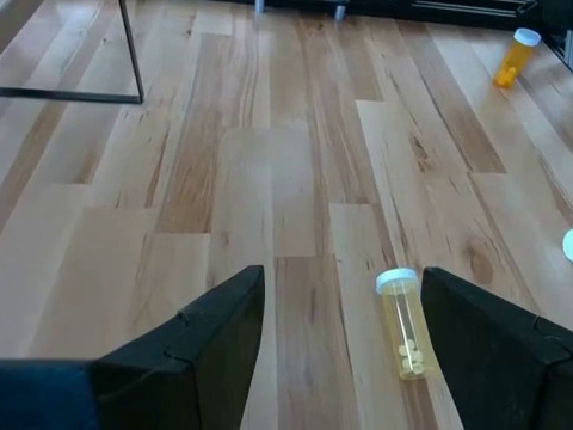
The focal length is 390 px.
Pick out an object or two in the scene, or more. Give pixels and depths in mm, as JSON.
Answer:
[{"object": "pale yellow bottle", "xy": [406, 323], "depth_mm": 243}]

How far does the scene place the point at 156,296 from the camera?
9.57 inches

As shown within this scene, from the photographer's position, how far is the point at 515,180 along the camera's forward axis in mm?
338

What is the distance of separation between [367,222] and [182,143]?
16.7 centimetres

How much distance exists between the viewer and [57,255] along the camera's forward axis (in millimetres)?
257

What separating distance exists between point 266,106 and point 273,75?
5.5 centimetres

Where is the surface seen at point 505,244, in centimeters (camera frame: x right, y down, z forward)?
(17.2, 2.3, 29.0)

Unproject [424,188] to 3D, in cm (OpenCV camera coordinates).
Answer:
(11.8, -2.3, 32.2)

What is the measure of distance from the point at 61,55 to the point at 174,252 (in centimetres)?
27.2

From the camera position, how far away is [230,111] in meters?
0.365

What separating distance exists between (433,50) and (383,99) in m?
0.148

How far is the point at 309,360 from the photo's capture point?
22.4 centimetres

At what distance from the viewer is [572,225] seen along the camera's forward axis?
30.8 centimetres

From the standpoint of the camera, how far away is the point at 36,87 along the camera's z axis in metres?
0.364

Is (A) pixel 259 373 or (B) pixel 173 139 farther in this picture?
(B) pixel 173 139

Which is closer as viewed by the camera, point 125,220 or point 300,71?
point 125,220

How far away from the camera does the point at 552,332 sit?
0.065m

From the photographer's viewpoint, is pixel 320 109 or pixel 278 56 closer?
pixel 320 109
